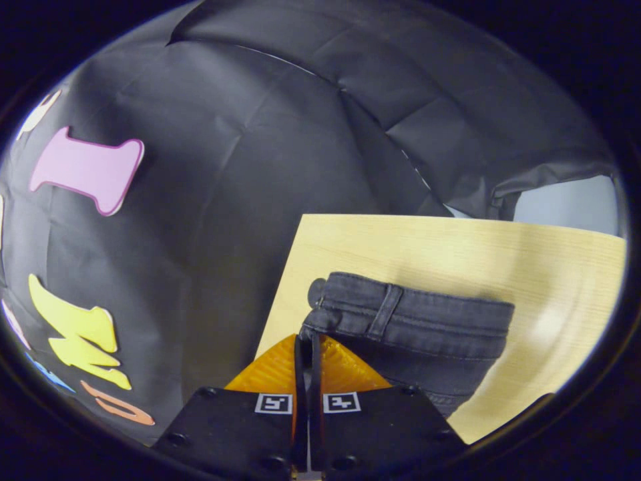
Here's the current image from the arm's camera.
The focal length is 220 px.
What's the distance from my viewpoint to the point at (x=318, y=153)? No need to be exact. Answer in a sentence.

The depth of the point at (x=318, y=153) is 47 centimeters.

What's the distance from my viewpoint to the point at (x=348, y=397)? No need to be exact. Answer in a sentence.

The depth of the point at (x=348, y=397) is 6 centimeters.

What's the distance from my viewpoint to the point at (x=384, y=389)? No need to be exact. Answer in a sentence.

The depth of the point at (x=384, y=389) is 6 centimeters.

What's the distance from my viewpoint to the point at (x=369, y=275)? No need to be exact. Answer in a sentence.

The depth of the point at (x=369, y=275) is 27 centimeters.

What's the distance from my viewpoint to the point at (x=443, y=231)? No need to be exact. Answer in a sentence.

The depth of the point at (x=443, y=231) is 20 centimeters.

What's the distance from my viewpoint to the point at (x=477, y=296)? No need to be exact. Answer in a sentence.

The depth of the point at (x=477, y=296) is 15 centimeters.

